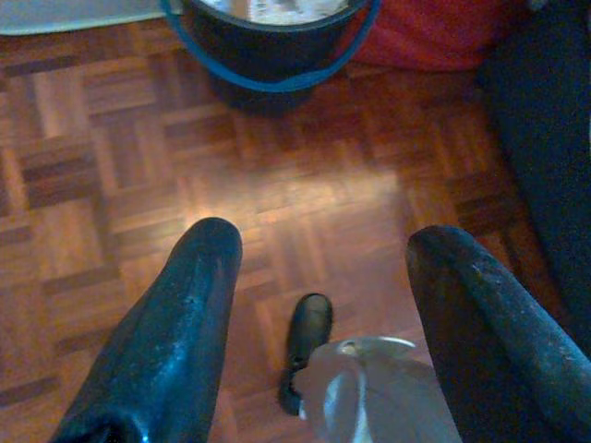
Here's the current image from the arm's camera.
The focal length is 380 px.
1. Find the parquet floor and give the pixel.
[111, 184]
